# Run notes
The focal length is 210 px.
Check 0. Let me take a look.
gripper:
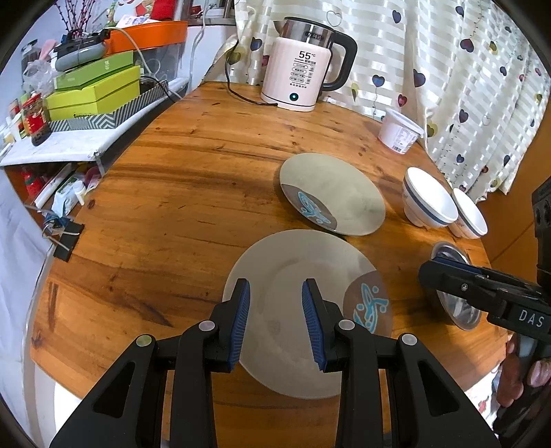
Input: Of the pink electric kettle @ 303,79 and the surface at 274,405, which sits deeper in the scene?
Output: the pink electric kettle @ 303,79
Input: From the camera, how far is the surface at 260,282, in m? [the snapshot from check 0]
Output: 0.179 m
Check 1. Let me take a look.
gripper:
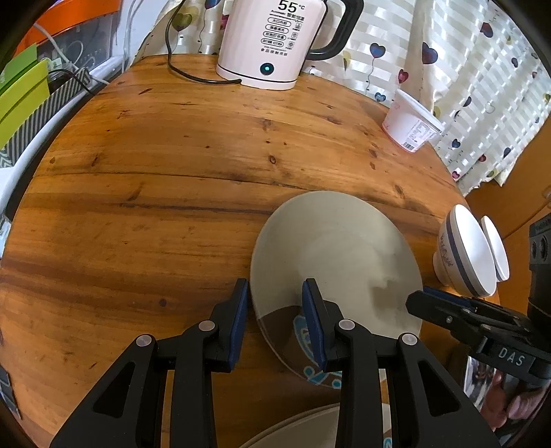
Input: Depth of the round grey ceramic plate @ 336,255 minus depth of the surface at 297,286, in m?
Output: 0.023 m
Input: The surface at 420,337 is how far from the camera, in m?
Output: 0.148 m
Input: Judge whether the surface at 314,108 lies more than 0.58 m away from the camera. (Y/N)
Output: N
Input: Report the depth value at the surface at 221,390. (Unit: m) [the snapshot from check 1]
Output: 0.096 m
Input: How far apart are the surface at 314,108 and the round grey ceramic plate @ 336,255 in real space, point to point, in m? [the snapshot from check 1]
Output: 0.249 m
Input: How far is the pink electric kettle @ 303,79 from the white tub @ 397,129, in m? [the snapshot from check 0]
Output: 0.252 m
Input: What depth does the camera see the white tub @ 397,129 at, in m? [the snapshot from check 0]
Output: 0.404 m
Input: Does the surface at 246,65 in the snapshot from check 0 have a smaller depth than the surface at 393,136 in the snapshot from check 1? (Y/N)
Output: N
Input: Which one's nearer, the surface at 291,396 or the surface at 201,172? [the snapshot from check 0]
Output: the surface at 291,396
